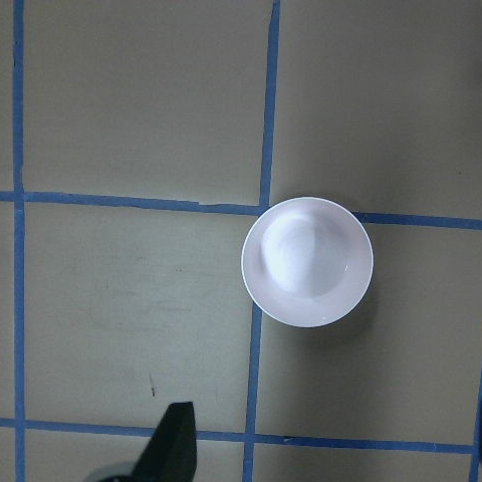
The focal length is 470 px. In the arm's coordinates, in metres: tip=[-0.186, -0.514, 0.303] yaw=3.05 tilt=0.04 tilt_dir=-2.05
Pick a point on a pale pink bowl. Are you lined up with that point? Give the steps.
Pale pink bowl: pixel (307, 261)
Spot straight below the gripper: (308, 277)
Gap right in the image ≈ 0.001 m
Gap up in the image ≈ 0.016 m
Image right, in the arm's axes = (cos(yaw), sin(yaw)) = (cos(3.05), sin(3.05)) = (-0.996, 0.091)
Image up, in the arm's axes = (-sin(yaw), cos(yaw)) = (-0.091, -0.996)
Move = gap right × image right + gap up × image up = 0.001 × (-0.996, 0.091) + 0.016 × (-0.091, -0.996) = (-0.002, -0.016) m
New position = tip + move = (-0.186, -0.514) + (-0.002, -0.016) = (-0.188, -0.530) m
Length of the move = √((-0.002)² + (-0.016)²) = 0.016 m
Lined up (within 0.02 m)? 0.016 < 0.02, so yes
